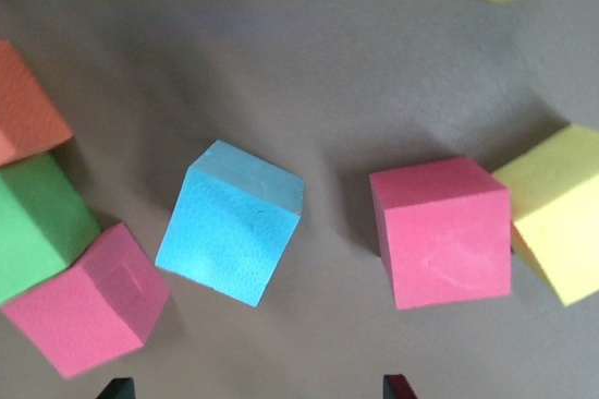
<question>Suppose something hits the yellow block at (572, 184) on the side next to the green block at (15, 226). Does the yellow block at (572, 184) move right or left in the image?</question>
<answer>right</answer>
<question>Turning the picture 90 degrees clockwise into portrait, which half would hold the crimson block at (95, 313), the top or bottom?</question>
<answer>top</answer>
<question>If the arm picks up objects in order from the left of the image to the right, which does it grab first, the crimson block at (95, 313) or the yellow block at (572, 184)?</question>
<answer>the crimson block</answer>
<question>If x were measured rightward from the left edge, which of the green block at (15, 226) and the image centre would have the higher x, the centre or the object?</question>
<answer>the centre</answer>
